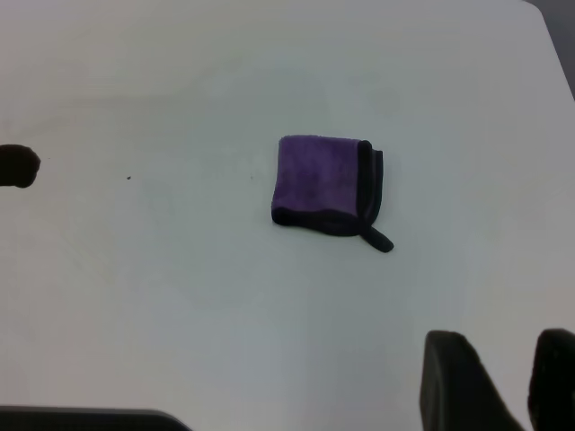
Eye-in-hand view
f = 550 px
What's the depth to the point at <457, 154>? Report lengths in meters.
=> Approximately 0.614 meters.
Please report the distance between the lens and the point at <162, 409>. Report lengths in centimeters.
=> Close to 46.2 centimeters.
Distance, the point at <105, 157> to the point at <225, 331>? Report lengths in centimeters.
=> I'd say 24.9 centimeters.
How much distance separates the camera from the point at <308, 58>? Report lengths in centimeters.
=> It's roughly 69.8 centimeters from the lens.
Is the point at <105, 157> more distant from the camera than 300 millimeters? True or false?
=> True.
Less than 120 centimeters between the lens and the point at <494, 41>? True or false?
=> True.
